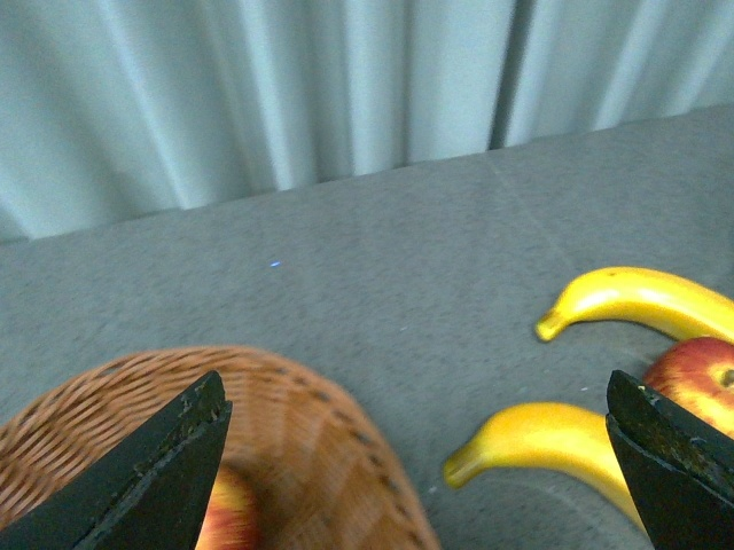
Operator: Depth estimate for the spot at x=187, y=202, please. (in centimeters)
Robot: 46.0 centimeters
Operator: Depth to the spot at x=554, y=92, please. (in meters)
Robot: 0.503 meters
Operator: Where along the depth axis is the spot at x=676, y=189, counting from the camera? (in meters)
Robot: 0.460 meters
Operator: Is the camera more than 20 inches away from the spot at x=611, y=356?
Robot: no
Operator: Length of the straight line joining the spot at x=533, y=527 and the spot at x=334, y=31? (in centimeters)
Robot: 41.5 centimeters
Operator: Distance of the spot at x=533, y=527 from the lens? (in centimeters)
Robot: 25.7 centimeters
